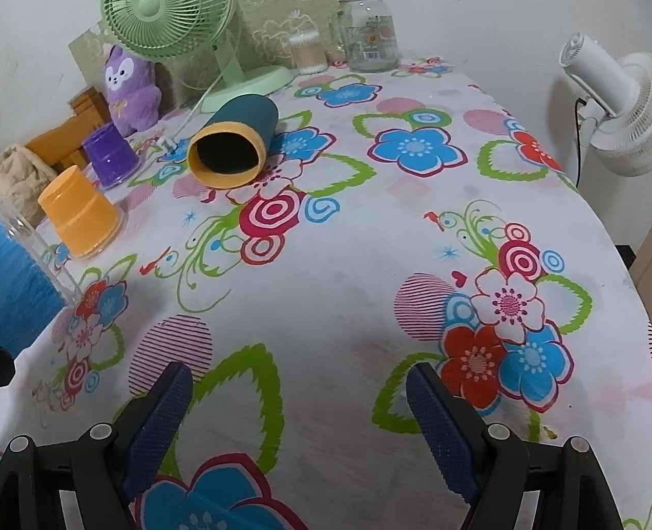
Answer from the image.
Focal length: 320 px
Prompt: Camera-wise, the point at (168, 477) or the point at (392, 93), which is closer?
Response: point at (168, 477)

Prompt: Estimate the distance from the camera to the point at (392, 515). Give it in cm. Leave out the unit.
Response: 8.9

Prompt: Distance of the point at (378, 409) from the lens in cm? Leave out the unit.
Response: 12.0

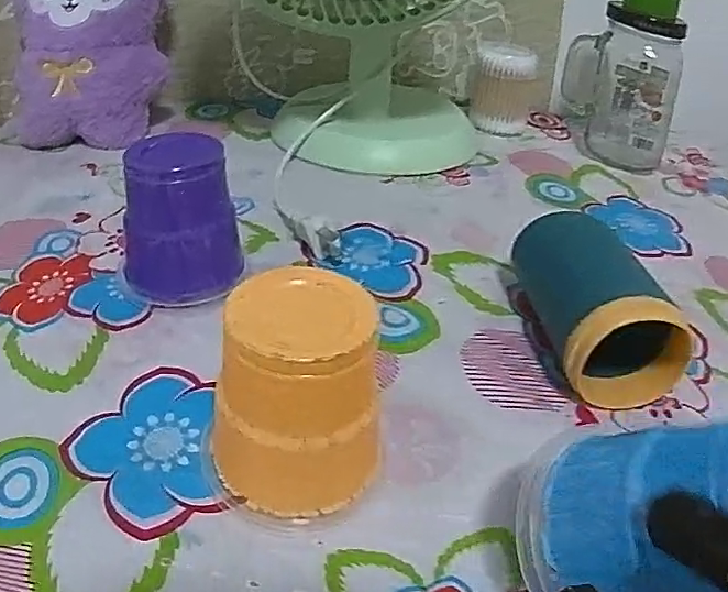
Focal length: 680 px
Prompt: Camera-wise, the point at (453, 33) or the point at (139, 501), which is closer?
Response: point at (139, 501)

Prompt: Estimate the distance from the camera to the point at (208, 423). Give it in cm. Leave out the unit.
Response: 29.0

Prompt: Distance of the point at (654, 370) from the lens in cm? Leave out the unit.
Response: 32.7

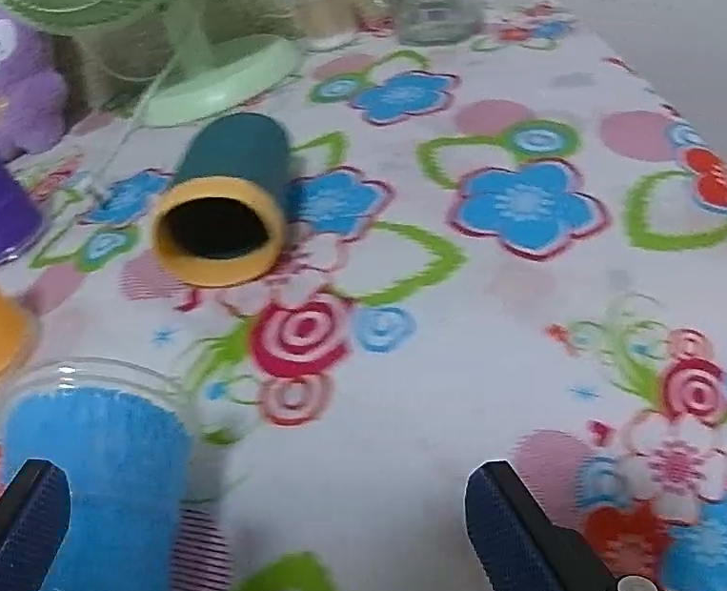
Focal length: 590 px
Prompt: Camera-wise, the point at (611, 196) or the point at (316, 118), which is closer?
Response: point at (611, 196)

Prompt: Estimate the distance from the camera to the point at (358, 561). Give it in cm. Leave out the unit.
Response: 17.5

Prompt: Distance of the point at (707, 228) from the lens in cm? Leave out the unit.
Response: 24.8

